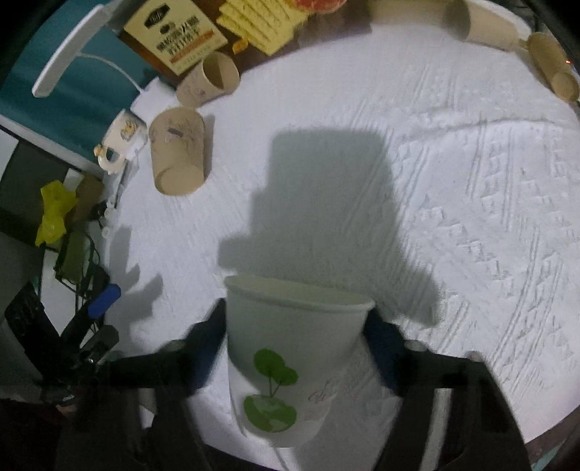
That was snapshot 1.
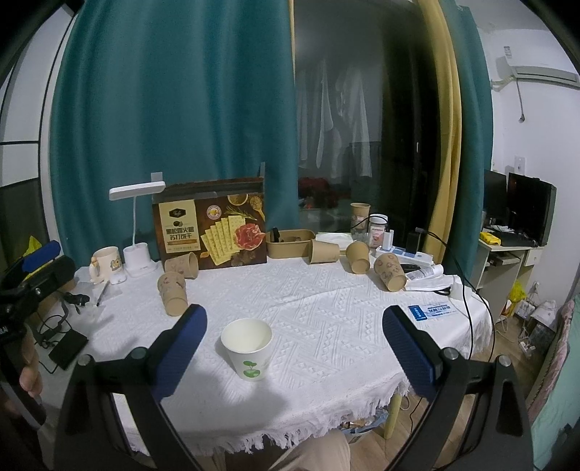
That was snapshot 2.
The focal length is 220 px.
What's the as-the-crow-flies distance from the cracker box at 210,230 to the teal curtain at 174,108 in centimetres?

Close to 42.0 cm.

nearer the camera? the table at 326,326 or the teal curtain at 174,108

The table is in front.

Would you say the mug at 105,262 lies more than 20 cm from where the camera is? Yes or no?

yes

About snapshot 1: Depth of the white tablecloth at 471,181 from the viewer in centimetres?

That's 11.4 cm.

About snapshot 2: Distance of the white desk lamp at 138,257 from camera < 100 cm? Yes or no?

yes

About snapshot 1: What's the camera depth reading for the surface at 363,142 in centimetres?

Looks like 15.8 cm.

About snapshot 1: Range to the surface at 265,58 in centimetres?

The depth is 25.5 cm.

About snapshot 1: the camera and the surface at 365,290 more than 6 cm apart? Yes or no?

yes

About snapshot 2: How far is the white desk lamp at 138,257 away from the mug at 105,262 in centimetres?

~12.5 cm

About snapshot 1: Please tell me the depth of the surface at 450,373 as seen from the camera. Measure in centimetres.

About 5.7 cm.

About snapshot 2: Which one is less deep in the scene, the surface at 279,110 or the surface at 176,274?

The surface at 176,274 is closest.

